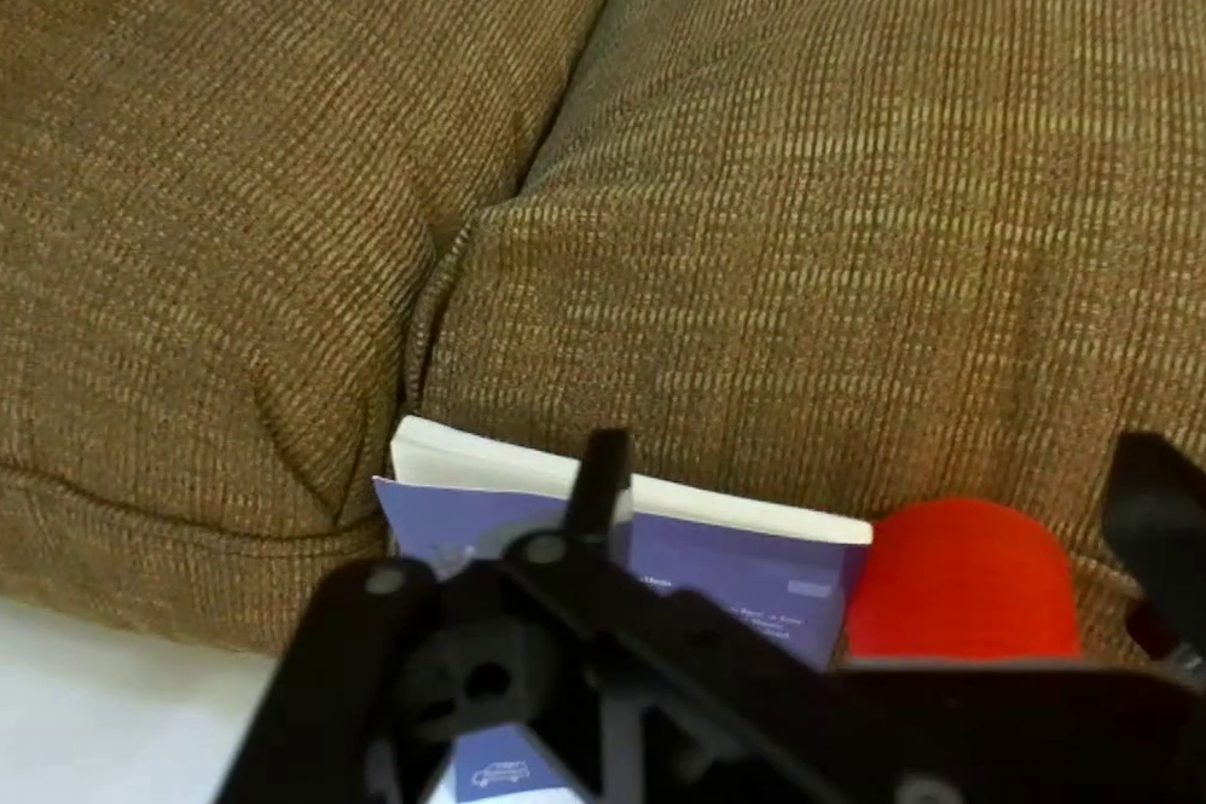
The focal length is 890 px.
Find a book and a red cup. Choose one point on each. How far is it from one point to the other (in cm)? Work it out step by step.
Book: pixel (754, 561), depth: about 28.3 cm
Red cup: pixel (961, 580), depth: about 26.8 cm
Gap in the image plane: about 6.1 cm
Depth gap = 28.3 - 26.8 = 1.5 cm
Distance = sqrt(gap in the image plane^2 + depth gap^2) = sqrt(6.1^2 + 1.5^2) = 6.3 cm
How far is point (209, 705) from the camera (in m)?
0.425
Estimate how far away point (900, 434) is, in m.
0.295
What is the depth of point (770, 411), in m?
0.297
